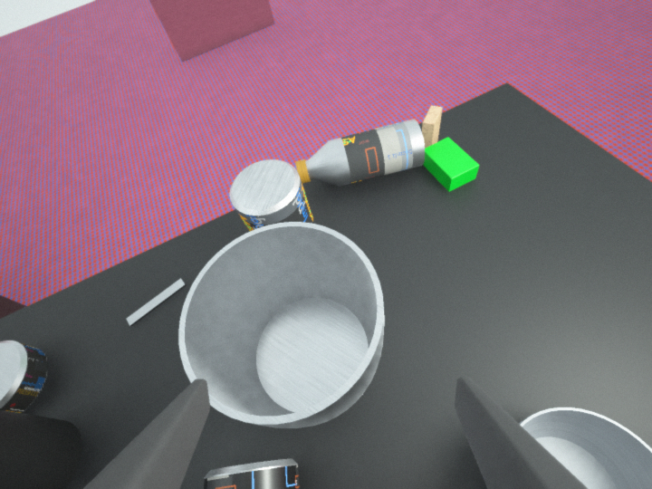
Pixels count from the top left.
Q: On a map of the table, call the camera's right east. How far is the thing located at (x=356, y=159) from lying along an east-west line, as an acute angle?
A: 10°.
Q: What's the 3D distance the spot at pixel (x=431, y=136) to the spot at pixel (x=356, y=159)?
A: 0.106 m.
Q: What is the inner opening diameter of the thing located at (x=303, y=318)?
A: 0.144 m.
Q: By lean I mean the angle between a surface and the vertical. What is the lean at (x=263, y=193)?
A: 90°.
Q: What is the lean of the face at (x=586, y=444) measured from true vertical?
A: 39°.
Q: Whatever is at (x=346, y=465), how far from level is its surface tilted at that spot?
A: 0°.
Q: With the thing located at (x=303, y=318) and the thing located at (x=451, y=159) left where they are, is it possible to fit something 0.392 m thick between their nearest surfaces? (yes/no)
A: No.
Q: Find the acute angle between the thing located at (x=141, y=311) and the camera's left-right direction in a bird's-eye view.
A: 40°.
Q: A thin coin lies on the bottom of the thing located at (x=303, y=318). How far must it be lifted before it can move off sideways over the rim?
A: 0.123 m.
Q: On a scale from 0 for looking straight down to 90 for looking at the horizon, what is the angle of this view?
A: 33°.
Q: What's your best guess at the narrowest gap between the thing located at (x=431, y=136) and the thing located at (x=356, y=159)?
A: 0.007 m.
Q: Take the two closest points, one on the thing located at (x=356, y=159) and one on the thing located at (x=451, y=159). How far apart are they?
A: 0.005 m.
